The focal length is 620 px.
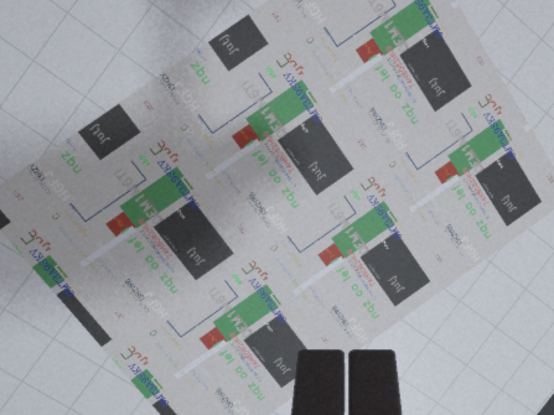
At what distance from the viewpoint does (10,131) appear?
367mm

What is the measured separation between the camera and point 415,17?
1.194 ft

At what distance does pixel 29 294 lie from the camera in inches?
15.08

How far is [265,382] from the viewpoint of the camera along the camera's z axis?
1.312 ft

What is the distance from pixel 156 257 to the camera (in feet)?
1.255

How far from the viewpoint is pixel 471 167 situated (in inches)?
15.02

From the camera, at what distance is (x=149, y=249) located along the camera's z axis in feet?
1.251

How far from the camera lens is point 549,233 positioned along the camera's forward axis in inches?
15.43
